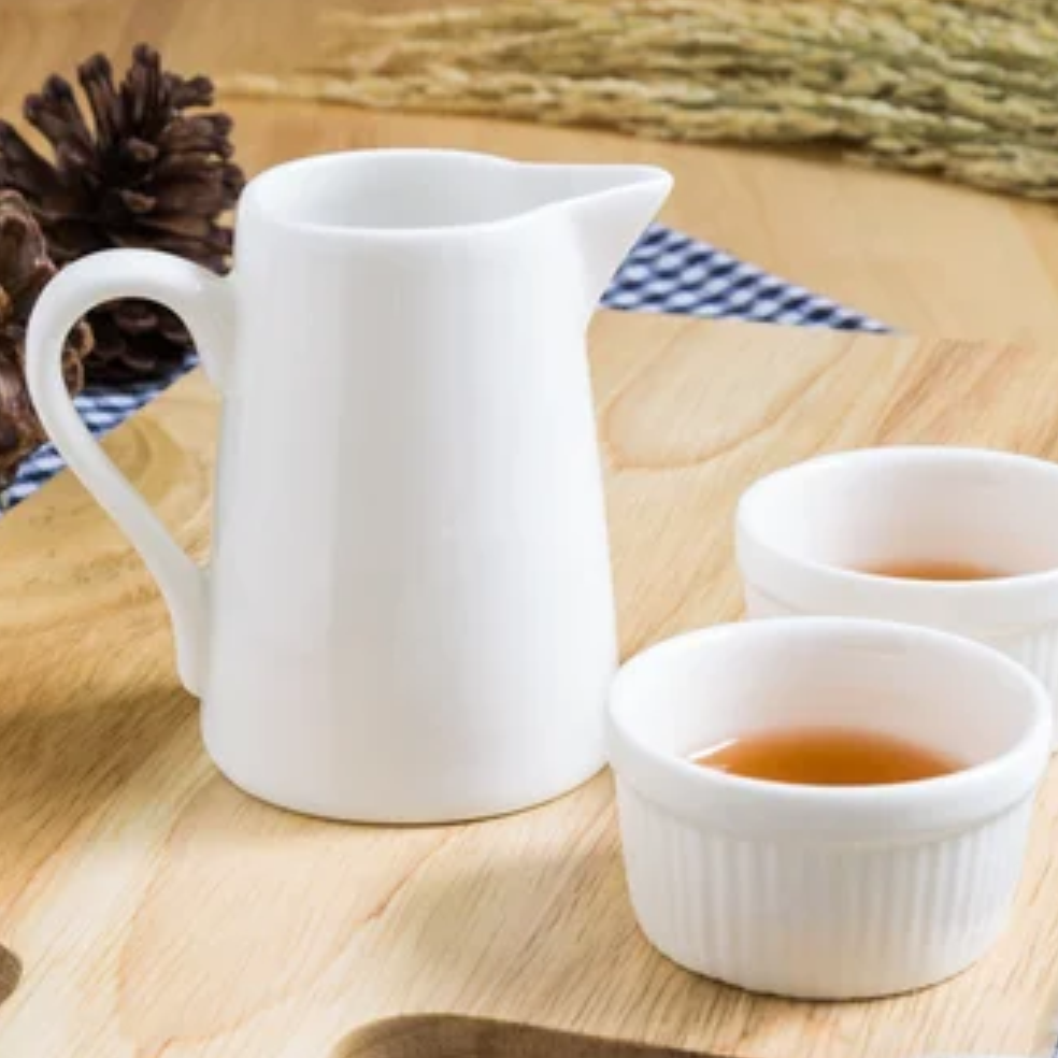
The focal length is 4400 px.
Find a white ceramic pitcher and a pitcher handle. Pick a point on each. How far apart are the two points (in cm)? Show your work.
White ceramic pitcher: pixel (391, 475), depth ≈ 71.1 cm
Pitcher handle: pixel (88, 453), depth ≈ 73.7 cm
Offset across the image ≈ 5.1 cm
Depth offset = 73.7 - 71.1 = 2.6 cm
Distance = sqrt(offset across the image^2 + depth offset^2) = sqrt(5.1^2 + 2.6^2) = 5.7 cm
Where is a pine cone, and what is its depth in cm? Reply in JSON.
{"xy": [127, 188], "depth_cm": 98.0}
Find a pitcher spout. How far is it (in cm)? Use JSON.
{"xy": [604, 211], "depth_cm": 71.6}
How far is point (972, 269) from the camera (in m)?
1.11
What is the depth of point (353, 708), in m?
0.73
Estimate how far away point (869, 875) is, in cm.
67.0
